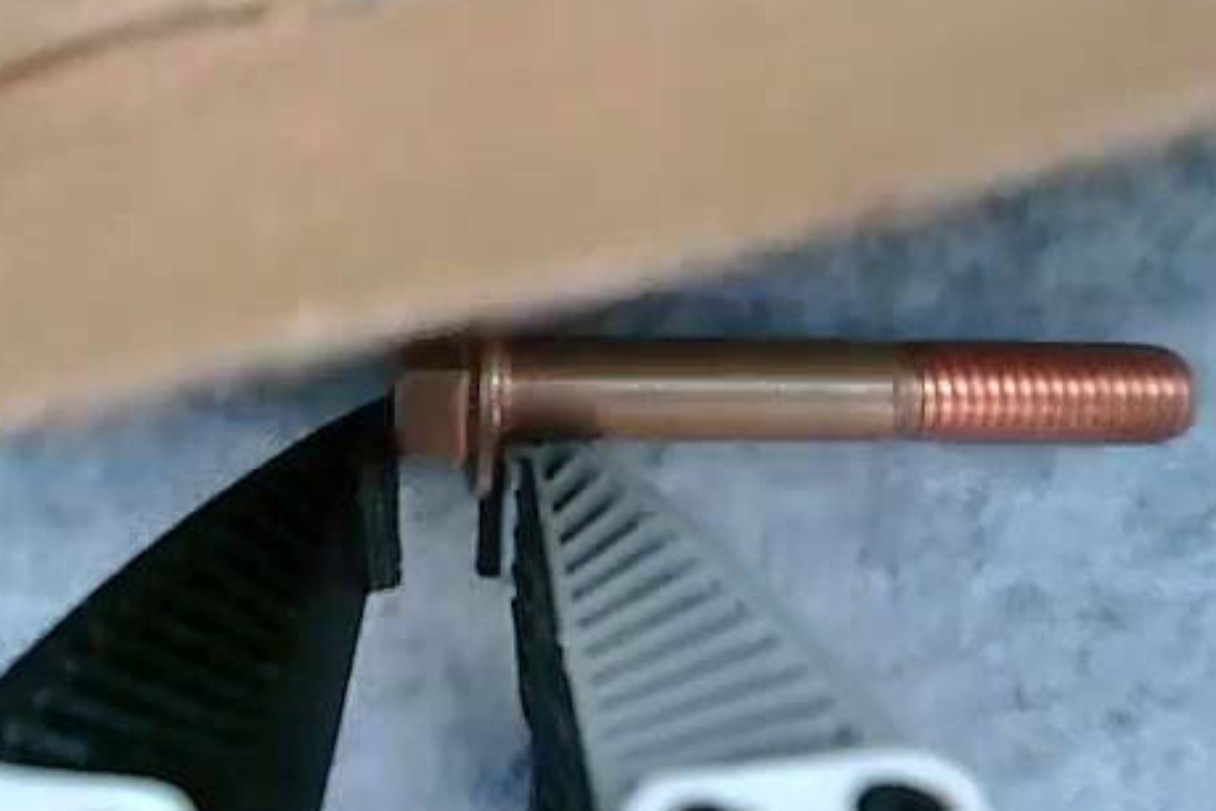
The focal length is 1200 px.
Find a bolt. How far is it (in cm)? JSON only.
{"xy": [788, 396], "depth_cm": 10.6}
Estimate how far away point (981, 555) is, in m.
0.12
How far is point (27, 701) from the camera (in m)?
0.08
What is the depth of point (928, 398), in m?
0.10
